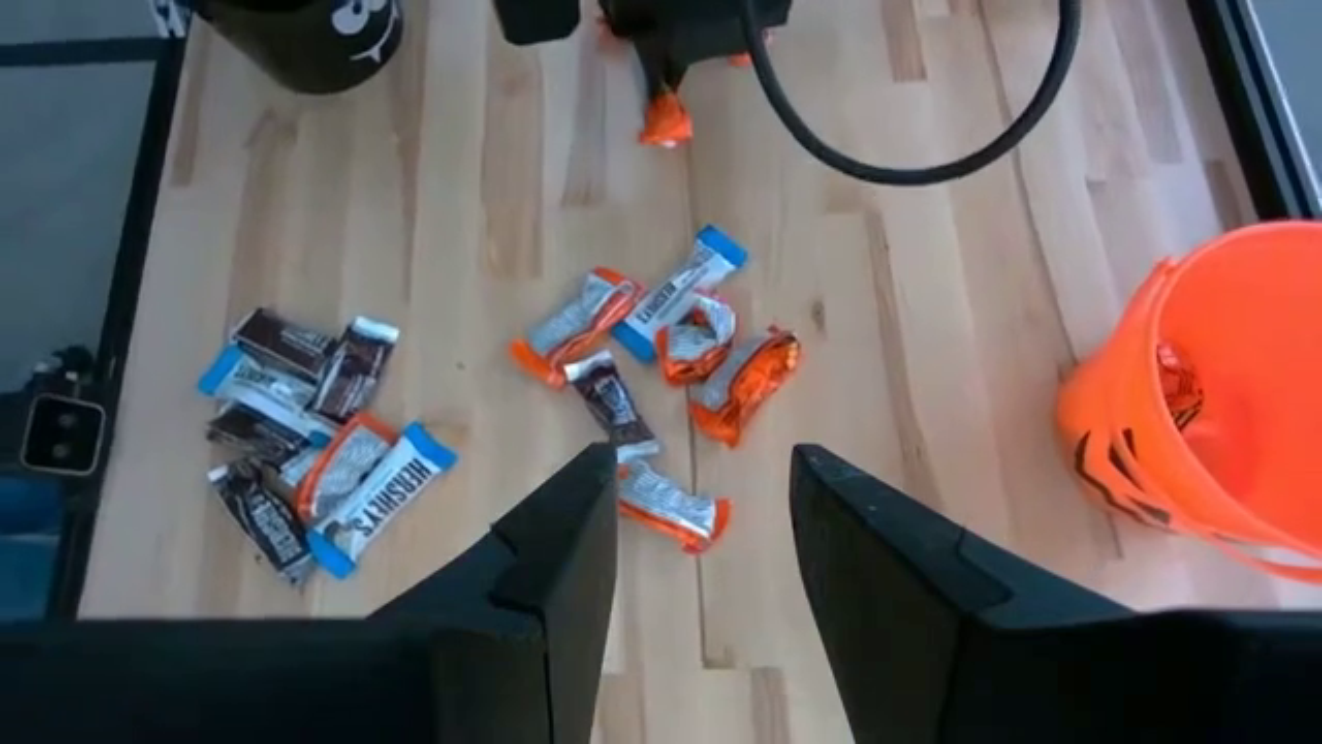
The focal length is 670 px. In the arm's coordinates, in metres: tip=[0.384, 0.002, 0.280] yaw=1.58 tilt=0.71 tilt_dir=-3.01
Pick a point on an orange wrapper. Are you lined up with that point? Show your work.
Orange wrapper: at (759, 364)
Going straight down, the gripper lands at: (729, 572)
Gap right in the picture ≈ 0.020 m
Gap up in the picture ≈ 0.112 m
Picture right, in the arm's axes = (cos(yaw), sin(yaw)) = (cos(1.58), sin(1.58)) = (-0.009, 1.000)
Picture up, in the arm's axes = (-sin(yaw), cos(yaw)) = (-1.000, -0.009)
Move = gap right × picture right + gap up × picture up = 0.020 × (-0.009, 1.000) + 0.112 × (-1.000, -0.009) = (-0.112, 0.019) m
New position = tip + move = (0.384, 0.002) + (-0.112, 0.019) = (0.272, 0.021) m
Length of the move = √((-0.112)² + 0.019²) = 0.114 m
Lined up (within 0.02 m)? 0.114 ≥ 0.02, so no
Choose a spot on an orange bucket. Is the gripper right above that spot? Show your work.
Orange bucket: at (1149, 437)
Going straight down, the gripper lands at: (729, 572)
Gap right in the picture ≈ 0.180 m
Gap up in the picture ≈ 0.049 m
Picture right, in the arm's axes = (cos(yaw), sin(yaw)) = (cos(1.58), sin(1.58)) = (-0.009, 1.000)
Picture up, in the arm's axes = (-sin(yaw), cos(yaw)) = (-1.000, -0.009)
Move = gap right × picture right + gap up × picture up = 0.180 × (-0.009, 1.000) + 0.049 × (-1.000, -0.009) = (-0.051, 0.180) m
New position = tip + move = (0.384, 0.002) + (-0.051, 0.180) = (0.333, 0.182) m
Length of the move = √((-0.051)² + 0.180²) = 0.187 m
Lined up (within 0.02 m)? 0.187 ≥ 0.02, so no
